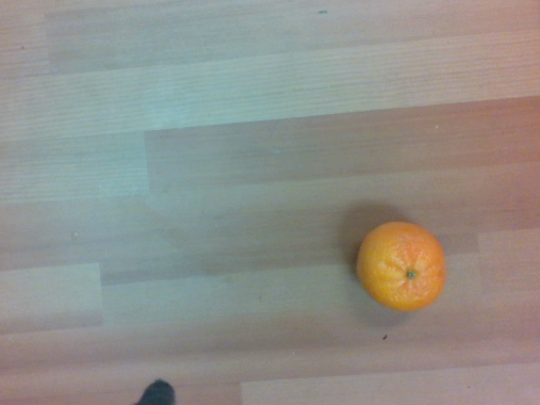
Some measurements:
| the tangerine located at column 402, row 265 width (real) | 4.8 centimetres. |
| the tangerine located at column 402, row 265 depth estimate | 35.9 centimetres. |
